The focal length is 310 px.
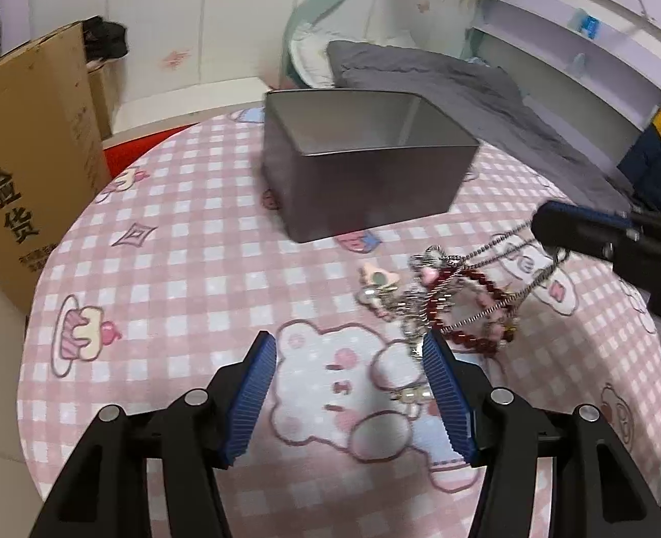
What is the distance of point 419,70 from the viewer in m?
1.08

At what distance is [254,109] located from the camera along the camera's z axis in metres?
0.31

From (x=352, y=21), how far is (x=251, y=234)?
57.60 inches

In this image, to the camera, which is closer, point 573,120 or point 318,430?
point 318,430

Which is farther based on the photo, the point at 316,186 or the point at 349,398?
the point at 316,186

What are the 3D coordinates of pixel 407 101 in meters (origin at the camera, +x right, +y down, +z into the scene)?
(0.067, -0.150, 0.248)

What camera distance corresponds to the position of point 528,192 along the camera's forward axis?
0.30 meters

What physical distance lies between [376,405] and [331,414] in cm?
2.3

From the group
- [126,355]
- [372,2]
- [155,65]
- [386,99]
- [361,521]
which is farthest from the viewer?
[372,2]

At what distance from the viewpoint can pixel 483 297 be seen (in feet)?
0.63

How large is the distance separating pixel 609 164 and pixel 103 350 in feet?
5.77

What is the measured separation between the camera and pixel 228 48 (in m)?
1.03

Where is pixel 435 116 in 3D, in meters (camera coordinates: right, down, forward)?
(0.088, -0.129, 0.234)

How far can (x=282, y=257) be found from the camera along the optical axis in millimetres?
195

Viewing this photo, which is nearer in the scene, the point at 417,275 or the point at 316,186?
the point at 316,186

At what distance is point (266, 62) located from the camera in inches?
45.70

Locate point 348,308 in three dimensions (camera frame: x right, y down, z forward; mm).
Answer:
(10, 22, 178)

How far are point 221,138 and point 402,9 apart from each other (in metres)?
1.53

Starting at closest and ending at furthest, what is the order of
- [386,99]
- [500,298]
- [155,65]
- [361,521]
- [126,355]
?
1. [361,521]
2. [126,355]
3. [500,298]
4. [386,99]
5. [155,65]

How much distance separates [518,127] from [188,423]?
1291mm

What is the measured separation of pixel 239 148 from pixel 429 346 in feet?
0.77

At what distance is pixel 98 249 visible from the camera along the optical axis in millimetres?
173

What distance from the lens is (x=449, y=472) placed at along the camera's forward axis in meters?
0.12
